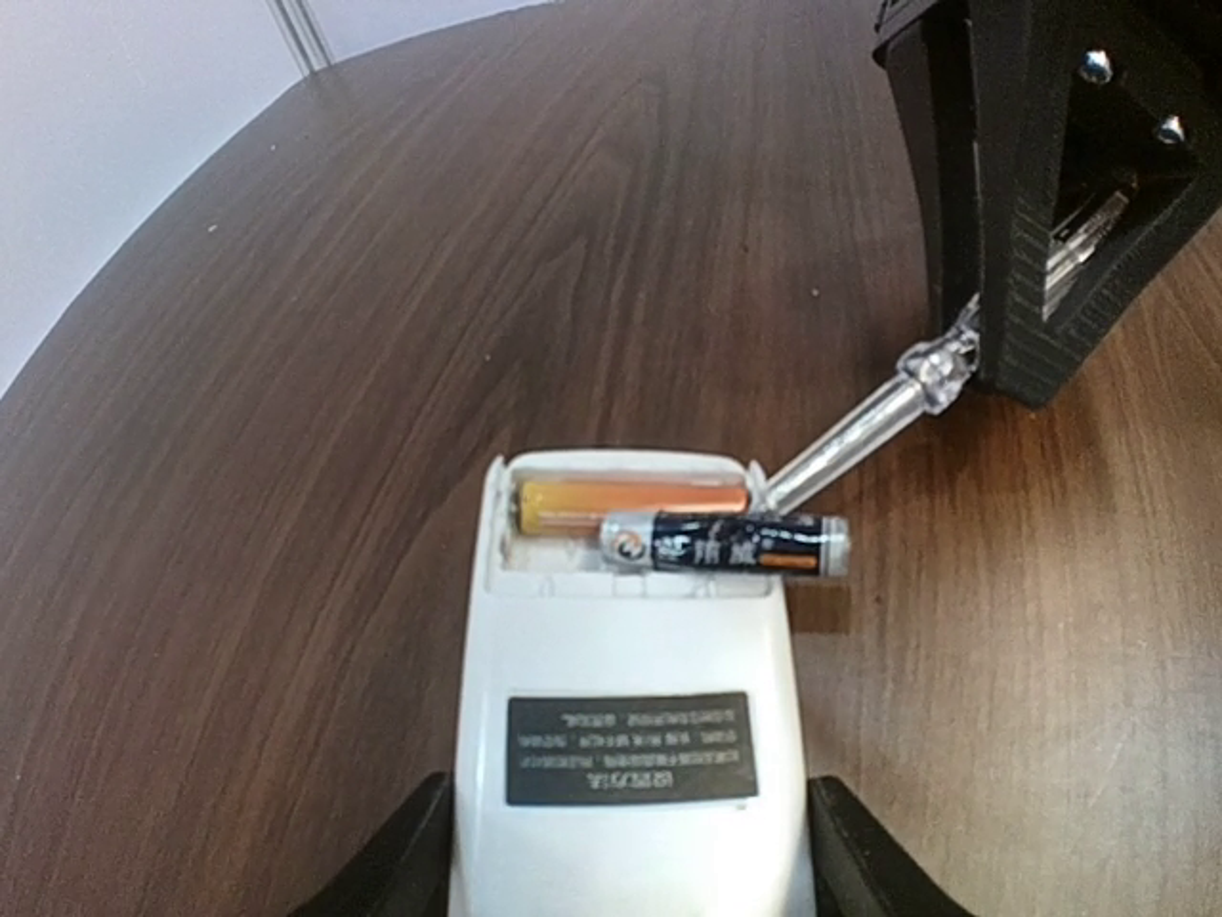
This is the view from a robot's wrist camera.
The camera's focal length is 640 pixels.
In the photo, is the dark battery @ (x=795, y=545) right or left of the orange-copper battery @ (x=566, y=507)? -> Right
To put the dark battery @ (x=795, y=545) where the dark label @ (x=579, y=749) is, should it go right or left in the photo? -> Left
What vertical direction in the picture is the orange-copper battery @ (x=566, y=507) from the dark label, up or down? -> Up
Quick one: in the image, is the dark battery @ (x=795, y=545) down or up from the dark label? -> Up
